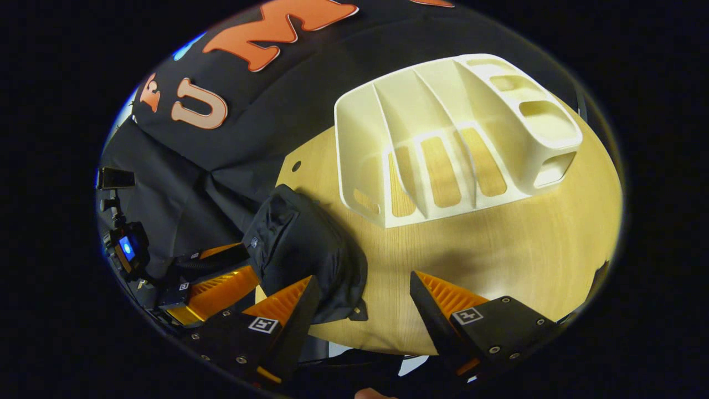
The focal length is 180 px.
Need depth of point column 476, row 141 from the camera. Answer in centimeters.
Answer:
Somewhere near 26.1 cm.
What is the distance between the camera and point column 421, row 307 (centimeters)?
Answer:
10.8 cm or so.
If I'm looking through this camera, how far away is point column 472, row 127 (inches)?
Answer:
Maybe 10.7 in.
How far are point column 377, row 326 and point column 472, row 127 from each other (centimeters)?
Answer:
That's roughly 45.7 cm.
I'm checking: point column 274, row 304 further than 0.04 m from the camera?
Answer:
Yes
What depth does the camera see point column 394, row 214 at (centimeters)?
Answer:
Somewhere near 31.4 cm.
